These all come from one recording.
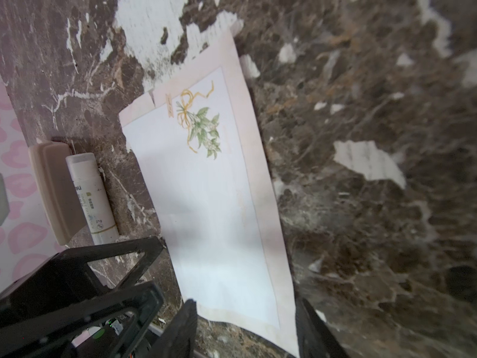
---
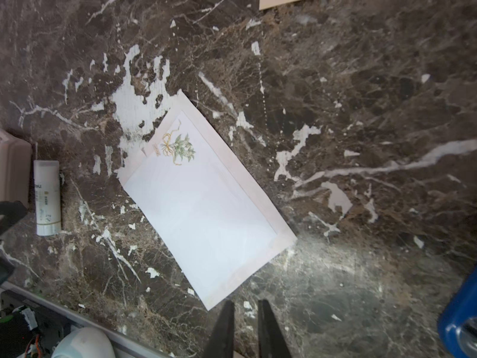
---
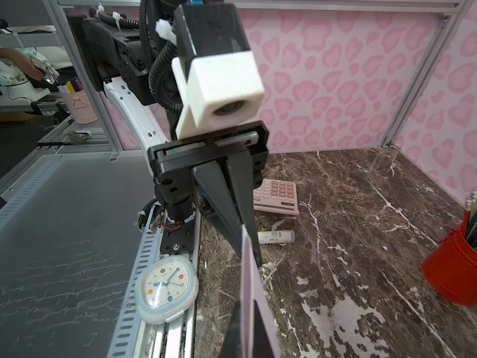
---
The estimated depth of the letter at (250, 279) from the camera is 96 mm.
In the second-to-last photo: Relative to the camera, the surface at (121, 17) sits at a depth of 231 mm.
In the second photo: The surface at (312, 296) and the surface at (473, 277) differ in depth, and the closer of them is the surface at (473, 277).
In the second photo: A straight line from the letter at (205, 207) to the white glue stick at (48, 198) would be 244 mm long.
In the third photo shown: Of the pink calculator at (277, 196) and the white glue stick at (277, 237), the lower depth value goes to the white glue stick.
